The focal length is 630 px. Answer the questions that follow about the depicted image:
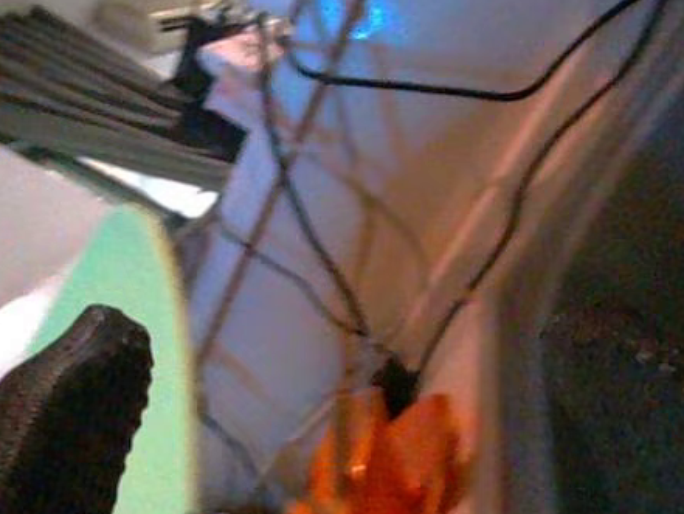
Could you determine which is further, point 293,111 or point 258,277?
point 258,277

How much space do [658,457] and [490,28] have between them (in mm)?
446

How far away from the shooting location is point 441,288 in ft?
1.839

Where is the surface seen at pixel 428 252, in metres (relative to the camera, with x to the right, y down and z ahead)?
(0.079, -0.005, 0.569)

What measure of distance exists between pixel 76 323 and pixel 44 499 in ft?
0.098

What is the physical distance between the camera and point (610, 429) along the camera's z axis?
0.084 m

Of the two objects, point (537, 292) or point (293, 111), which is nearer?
point (537, 292)

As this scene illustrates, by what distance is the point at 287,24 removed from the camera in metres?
0.488

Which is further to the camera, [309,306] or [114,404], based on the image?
[309,306]

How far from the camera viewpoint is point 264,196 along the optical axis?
1.829 ft

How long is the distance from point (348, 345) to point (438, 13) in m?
0.327

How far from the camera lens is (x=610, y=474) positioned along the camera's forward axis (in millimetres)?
84

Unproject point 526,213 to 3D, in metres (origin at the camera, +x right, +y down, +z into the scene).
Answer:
(0.139, -0.033, 0.469)

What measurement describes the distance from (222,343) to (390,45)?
0.365m

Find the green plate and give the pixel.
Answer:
(158, 418)

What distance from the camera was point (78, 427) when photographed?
0.245 feet

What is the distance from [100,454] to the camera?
0.260 ft

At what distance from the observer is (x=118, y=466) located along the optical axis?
0.084 m
